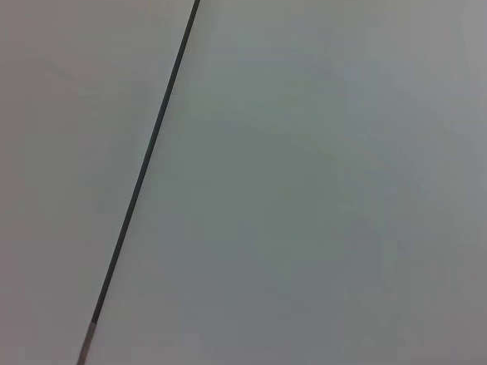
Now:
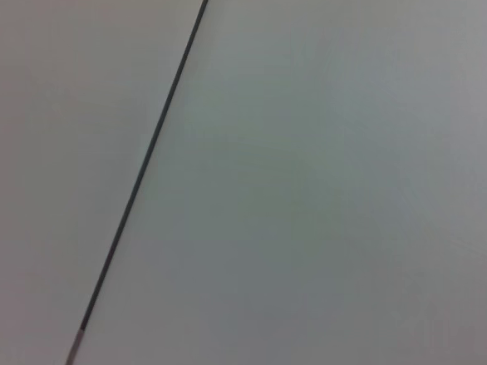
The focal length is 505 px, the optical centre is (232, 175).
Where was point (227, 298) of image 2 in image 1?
[248, 285]
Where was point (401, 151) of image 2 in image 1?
[429, 122]
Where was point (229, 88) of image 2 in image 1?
[242, 61]
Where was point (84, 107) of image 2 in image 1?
[87, 87]
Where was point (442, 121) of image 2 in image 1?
[472, 88]
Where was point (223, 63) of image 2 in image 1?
[234, 34]
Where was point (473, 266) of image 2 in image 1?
out of view
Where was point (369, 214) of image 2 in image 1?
[397, 191]
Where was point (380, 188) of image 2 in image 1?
[407, 162]
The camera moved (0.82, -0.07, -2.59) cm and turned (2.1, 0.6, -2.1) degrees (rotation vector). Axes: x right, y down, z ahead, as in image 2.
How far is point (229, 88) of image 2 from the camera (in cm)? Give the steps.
Match in image 1: (242, 61)
Lens distortion: small
Without the rotation = (242, 61) rotated by (-2.1, -0.6, 2.1) degrees = (240, 81)
Disparity in x = 240 − 229 = 11 px
Pixels from centre = 240 − 232 = 8 px
Depth = (focal length × move right − pixels from centre × move ahead) / disparity = (505 × 0.82 − 8 × (-2.59)) / 11 = (414.1 − (-20.72)) / 11 = 434.82 / 11 = 39.5 cm
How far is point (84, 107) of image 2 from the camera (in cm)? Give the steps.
Match in image 1: (87, 87)
Lens distortion: small
Without the rotation = (87, 87) rotated by (-2.1, -0.6, 2.1) degrees = (85, 100)
Disparity in y = 100 − 107 = -7 px, too small to triangulate
Depth ≈ 35.9 cm
